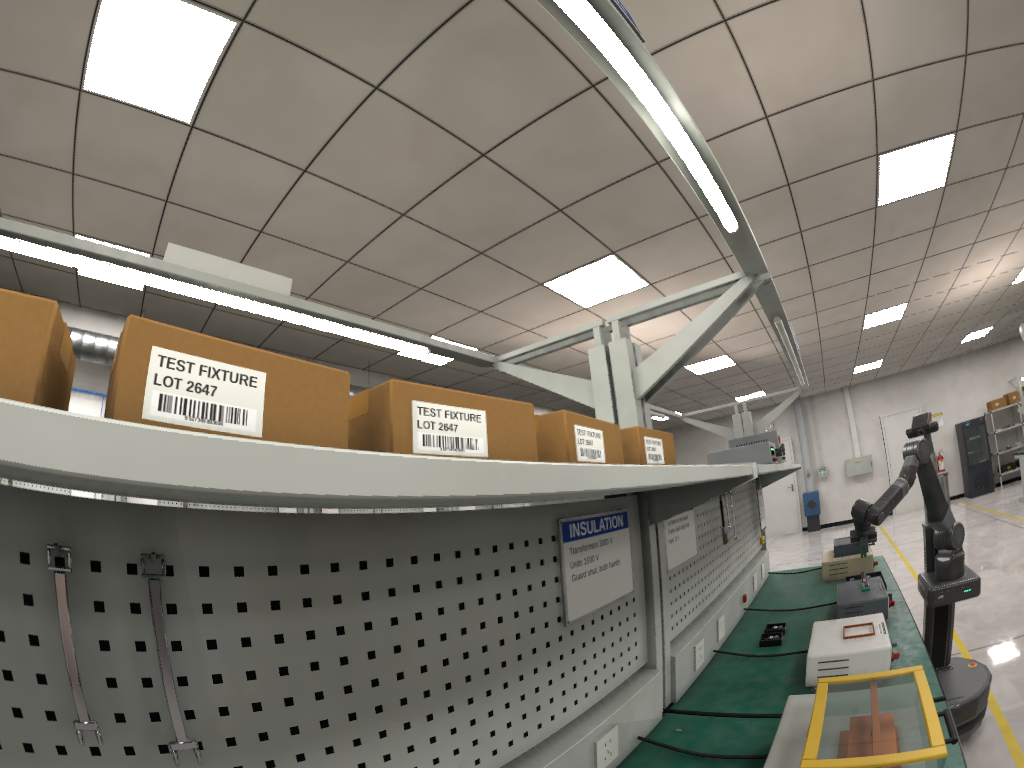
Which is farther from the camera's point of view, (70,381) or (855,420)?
(855,420)

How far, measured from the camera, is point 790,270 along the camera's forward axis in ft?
9.591

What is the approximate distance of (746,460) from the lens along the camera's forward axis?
142.1 centimetres

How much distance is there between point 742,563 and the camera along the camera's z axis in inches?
70.32

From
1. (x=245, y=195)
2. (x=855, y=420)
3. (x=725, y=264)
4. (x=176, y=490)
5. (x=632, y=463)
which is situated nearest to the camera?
(x=176, y=490)

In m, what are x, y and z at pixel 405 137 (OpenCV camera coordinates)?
(-0.460, -1.066, 1.658)

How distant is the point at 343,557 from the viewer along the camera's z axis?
0.452m

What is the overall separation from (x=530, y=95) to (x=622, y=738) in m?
2.070

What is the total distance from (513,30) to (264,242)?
6.014 feet

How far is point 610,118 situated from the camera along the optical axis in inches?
63.80

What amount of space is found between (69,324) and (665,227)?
4.569 m

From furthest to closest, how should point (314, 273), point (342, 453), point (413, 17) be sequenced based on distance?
point (314, 273) → point (413, 17) → point (342, 453)

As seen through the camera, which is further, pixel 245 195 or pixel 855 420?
pixel 855 420

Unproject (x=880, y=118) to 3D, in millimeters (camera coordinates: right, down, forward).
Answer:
(1833, -1321, 1348)

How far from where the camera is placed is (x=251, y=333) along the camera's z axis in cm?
337.8

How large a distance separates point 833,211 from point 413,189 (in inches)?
101.03

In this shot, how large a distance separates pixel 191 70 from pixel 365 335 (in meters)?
1.343

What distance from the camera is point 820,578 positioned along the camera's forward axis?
1.750 metres

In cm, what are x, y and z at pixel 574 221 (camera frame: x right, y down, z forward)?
(35.5, -92.2, 236.3)

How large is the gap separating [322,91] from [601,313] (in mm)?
2784

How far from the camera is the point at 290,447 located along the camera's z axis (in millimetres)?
163

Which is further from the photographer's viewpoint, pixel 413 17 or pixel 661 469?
pixel 413 17

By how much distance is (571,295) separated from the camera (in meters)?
3.262
